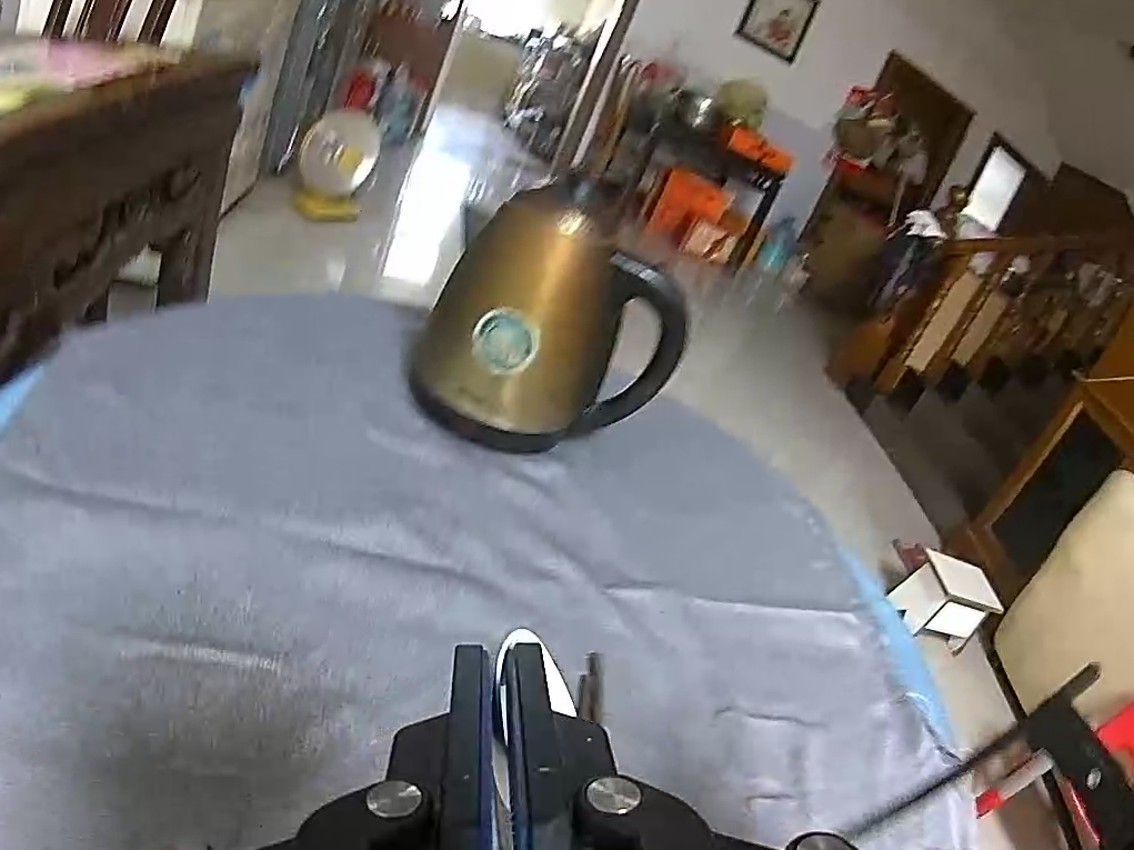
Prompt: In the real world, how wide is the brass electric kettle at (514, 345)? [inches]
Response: Roughly 7.9 in.

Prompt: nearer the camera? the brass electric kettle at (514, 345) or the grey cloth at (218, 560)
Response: That's the grey cloth.

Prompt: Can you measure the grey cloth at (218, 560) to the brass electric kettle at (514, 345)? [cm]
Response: My estimate is 27.9 cm.

